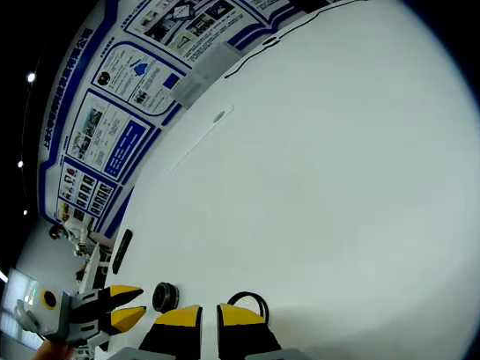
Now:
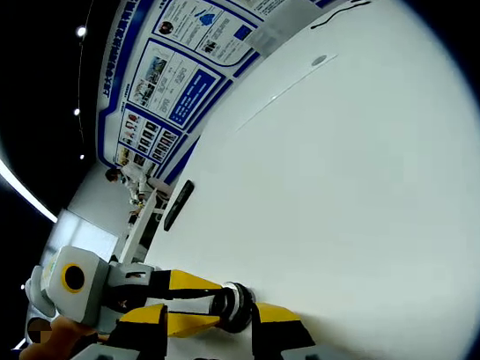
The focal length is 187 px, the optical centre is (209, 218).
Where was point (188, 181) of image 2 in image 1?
[127, 230]
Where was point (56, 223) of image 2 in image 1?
[7, 282]
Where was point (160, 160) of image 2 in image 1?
[99, 214]
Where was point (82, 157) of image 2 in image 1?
[25, 212]
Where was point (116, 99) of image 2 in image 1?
[56, 152]
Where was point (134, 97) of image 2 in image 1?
[72, 150]
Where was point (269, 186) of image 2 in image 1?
[180, 221]
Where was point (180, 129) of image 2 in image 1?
[115, 181]
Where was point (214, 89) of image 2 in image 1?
[144, 139]
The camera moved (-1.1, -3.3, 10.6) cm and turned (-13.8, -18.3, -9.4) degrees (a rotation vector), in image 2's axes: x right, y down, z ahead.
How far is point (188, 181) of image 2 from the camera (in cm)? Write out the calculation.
In image 1: (127, 230)
Lens distortion: too large to triangulate
Depth ≈ 51.6 cm
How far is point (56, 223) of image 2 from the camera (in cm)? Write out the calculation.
In image 1: (7, 282)
Lens distortion: too large to triangulate
Depth ≈ 314.4 cm
